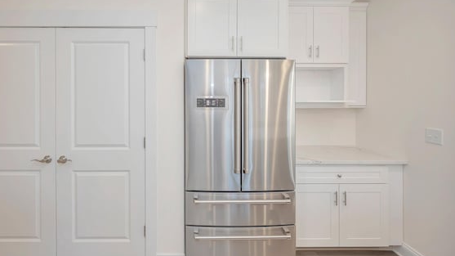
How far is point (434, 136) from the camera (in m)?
2.287
